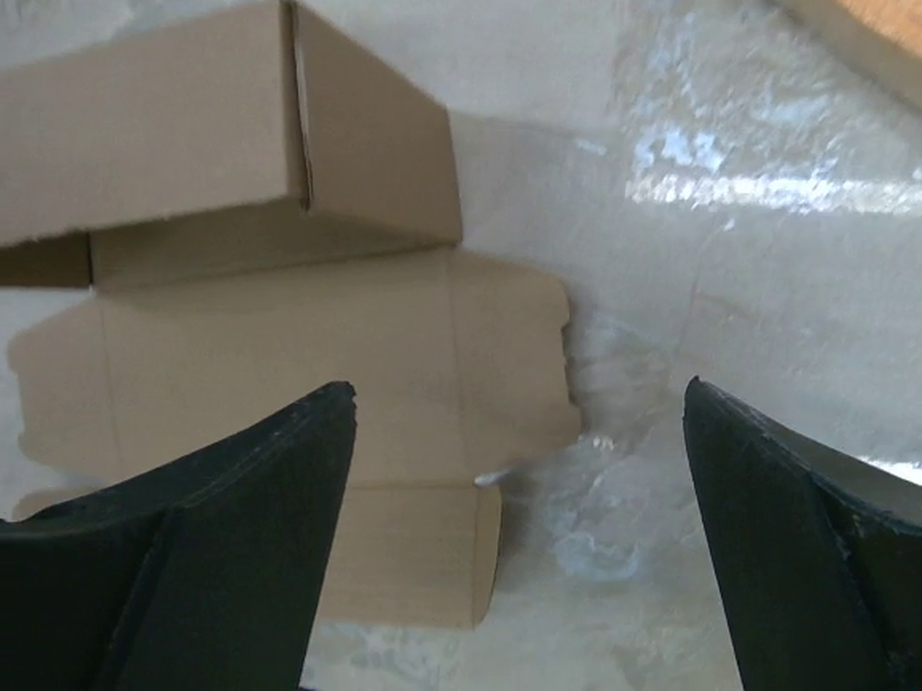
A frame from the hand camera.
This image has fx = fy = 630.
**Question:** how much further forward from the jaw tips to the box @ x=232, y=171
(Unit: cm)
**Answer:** 3.8 cm.

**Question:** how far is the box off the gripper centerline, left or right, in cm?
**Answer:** Left: 6.7 cm.

